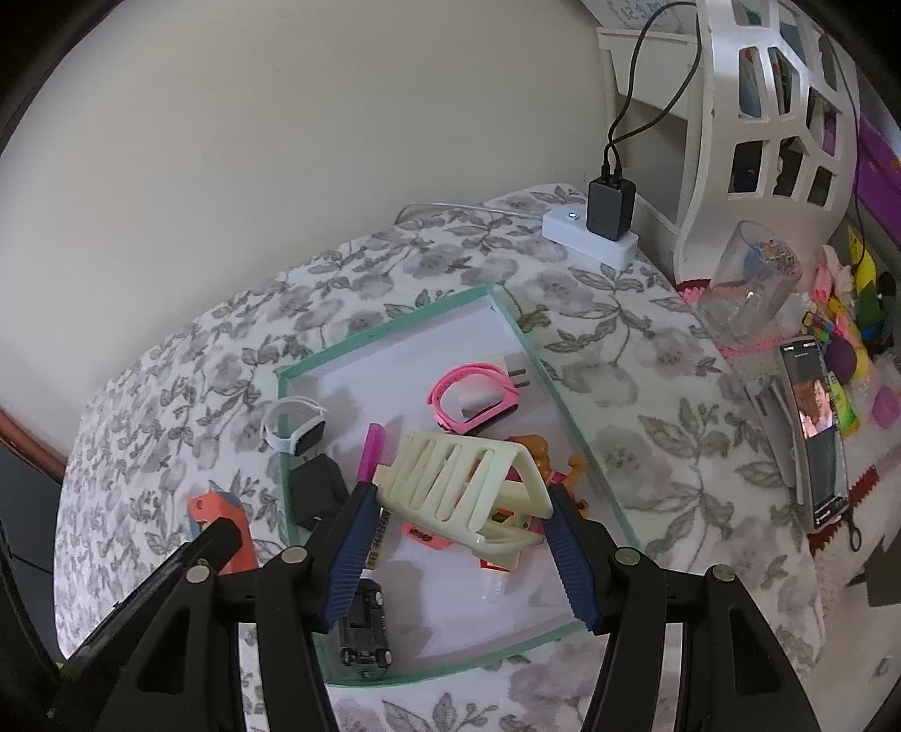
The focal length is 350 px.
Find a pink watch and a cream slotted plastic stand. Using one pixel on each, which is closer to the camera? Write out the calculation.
Pink watch: pixel (480, 420), depth ~ 24.3 cm
Cream slotted plastic stand: pixel (445, 483), depth ~ 10.7 cm
Depths: 10.7 < 24.3
Closer: cream slotted plastic stand
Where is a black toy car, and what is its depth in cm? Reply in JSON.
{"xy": [361, 631], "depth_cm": 19.0}
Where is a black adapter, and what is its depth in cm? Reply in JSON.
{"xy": [611, 199], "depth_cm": 28.9}
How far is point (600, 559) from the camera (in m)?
0.074
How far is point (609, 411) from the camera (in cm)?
26.4
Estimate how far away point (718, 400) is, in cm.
24.3
